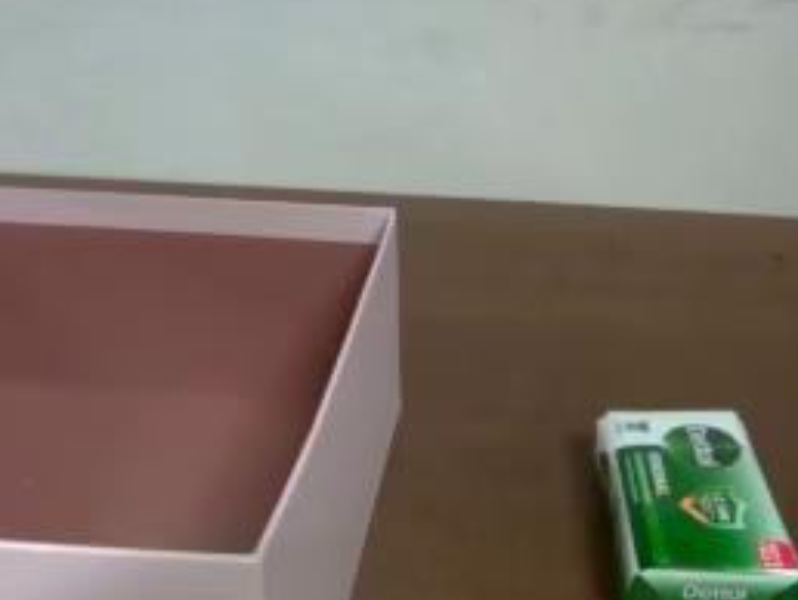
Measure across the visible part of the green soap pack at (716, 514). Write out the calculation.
Real size ~ 5.5 cm
Endpoints: (613, 521), (777, 511)
Size in the image = sqrt((777 - 613)**2 + (521 - 511)**2) = 164 px
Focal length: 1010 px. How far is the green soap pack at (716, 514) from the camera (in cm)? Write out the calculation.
Depth = focal length * real size / size in the image = 1010 * 5.5 / 164 = 33.9 cm
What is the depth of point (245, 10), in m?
0.59
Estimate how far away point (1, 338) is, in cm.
42.5
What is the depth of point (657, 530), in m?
0.33
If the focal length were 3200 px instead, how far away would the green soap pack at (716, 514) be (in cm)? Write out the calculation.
Depth = focal length * real size / size in the image = 3200 * 5.5 / 164 = 107.3 cm
